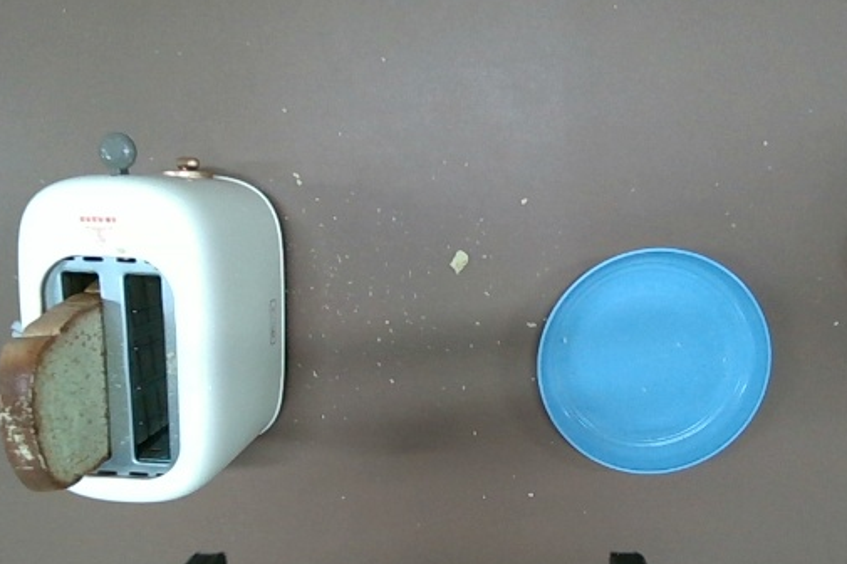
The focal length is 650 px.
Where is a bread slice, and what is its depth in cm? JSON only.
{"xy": [51, 368], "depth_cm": 37.2}
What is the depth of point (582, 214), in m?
0.557
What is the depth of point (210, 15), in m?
0.536
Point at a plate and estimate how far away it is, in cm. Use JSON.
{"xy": [654, 356], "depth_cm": 57.2}
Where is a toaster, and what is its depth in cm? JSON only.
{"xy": [181, 254], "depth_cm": 41.2}
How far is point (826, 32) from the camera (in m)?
0.522
